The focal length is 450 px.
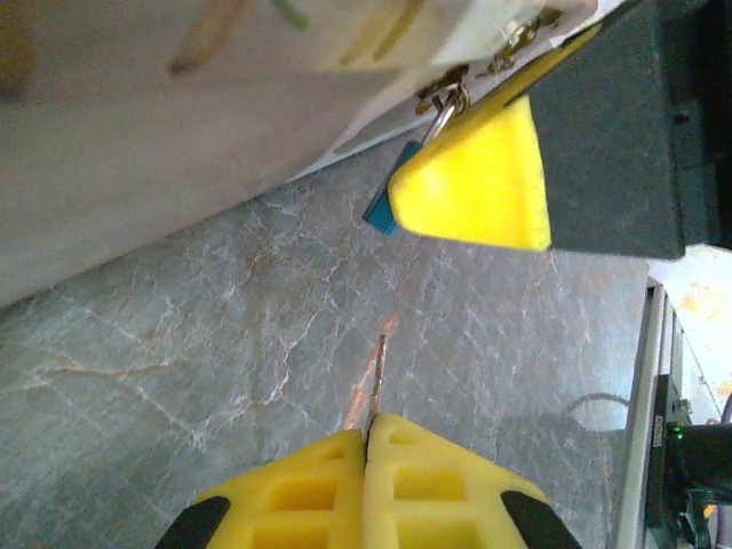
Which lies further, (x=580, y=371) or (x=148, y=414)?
(x=580, y=371)

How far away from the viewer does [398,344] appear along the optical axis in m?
0.176

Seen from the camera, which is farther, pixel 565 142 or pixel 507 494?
pixel 565 142

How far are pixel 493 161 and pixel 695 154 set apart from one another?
49 mm

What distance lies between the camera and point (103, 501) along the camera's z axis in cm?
9.3

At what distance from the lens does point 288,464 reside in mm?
73

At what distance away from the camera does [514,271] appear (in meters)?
0.274

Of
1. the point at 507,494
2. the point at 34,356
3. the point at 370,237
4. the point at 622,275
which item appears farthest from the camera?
the point at 622,275

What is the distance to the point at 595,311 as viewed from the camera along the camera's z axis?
1.209 feet

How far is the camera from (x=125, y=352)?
10.4 centimetres

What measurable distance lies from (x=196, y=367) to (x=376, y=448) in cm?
5.9

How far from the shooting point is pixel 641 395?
406mm

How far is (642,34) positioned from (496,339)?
0.165 metres

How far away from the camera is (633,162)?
99 mm

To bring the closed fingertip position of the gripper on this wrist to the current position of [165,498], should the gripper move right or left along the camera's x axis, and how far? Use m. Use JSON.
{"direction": "left", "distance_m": 0.045}

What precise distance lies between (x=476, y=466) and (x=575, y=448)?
0.772 feet

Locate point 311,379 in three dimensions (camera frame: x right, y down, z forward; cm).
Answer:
(-1.5, 3.2, 14.1)

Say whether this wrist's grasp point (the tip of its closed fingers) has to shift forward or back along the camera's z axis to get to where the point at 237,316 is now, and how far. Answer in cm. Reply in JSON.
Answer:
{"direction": "forward", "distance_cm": 3.4}

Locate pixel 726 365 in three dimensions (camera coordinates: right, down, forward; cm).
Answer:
(50.8, 12.5, 61.8)

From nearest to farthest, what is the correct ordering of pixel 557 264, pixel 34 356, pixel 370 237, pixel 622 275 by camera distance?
pixel 34 356 < pixel 370 237 < pixel 557 264 < pixel 622 275

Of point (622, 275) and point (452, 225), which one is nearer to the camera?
point (452, 225)

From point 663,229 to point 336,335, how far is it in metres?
0.098

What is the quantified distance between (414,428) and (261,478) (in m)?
0.031

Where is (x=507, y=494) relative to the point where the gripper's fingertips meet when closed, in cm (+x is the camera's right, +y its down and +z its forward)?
(1.9, -0.4, -3.1)

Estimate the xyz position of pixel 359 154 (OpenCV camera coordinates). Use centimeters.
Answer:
(0.0, -5.2, 19.4)

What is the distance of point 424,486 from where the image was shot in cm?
7.1

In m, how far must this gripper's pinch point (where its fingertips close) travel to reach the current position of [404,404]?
0.077
